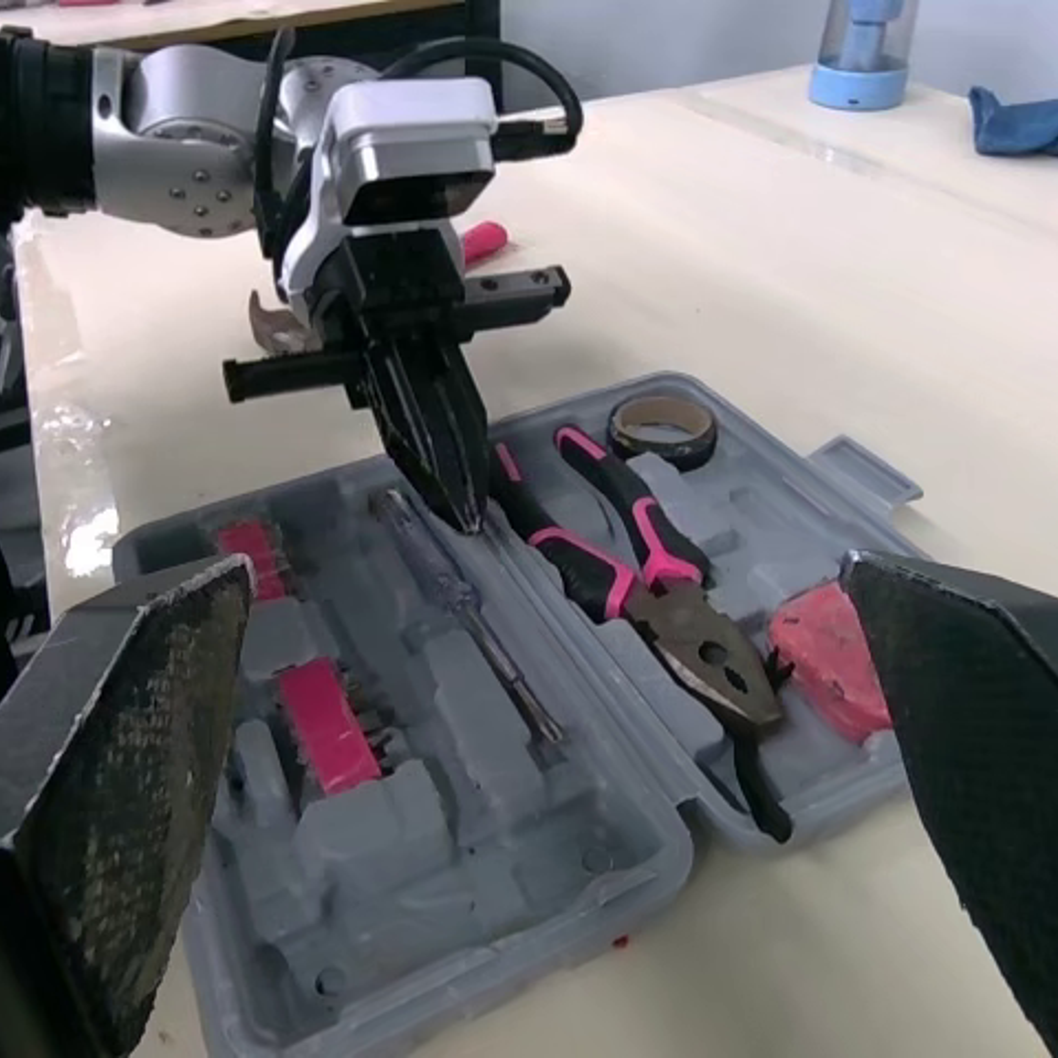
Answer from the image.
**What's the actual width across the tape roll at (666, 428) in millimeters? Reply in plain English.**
Approximately 41 millimeters.

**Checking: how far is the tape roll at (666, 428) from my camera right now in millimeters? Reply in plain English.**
Somewhere near 348 millimeters.

